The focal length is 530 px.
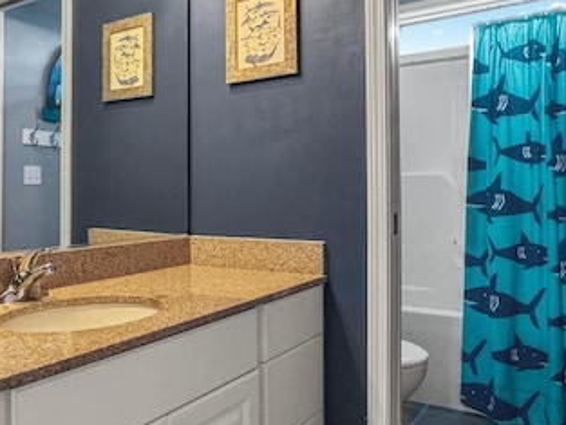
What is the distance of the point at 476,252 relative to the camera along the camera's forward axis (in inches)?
103

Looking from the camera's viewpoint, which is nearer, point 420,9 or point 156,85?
point 156,85

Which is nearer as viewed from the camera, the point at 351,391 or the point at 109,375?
the point at 109,375

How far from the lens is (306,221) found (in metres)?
1.72

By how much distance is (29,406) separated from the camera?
775 millimetres

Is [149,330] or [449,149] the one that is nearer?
[149,330]

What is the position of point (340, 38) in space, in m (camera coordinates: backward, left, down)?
(-1.67, -0.17, -0.54)

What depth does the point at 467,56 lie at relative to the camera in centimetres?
276

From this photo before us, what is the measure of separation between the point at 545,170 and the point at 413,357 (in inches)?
40.9

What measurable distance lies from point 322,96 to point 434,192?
136cm

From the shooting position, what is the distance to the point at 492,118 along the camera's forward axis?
2613 mm

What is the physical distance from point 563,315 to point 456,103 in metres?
1.11

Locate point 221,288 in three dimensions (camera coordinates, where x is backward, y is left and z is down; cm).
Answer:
(-145, 18, 21)

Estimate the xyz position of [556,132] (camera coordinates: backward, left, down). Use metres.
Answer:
(-2.50, -1.19, -0.35)

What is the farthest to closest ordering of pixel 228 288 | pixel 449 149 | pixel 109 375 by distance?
pixel 449 149 → pixel 228 288 → pixel 109 375

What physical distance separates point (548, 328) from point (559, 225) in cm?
45

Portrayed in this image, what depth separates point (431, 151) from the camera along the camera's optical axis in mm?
2858

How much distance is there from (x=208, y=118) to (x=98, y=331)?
1.09 m

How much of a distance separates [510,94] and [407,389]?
1.43 meters

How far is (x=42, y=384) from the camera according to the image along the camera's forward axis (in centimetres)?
79

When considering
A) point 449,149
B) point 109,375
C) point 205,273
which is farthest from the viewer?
point 449,149

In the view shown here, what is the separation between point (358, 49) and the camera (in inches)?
64.6

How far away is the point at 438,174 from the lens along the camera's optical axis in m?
2.85
